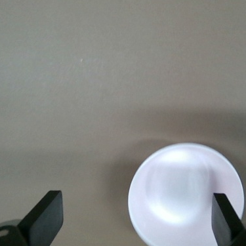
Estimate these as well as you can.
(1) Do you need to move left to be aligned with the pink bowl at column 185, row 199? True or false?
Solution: False.
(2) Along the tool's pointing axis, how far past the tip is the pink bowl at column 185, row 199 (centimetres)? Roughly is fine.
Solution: For the fingertips to be even with the pink bowl at column 185, row 199, the arm must advance 13 cm.
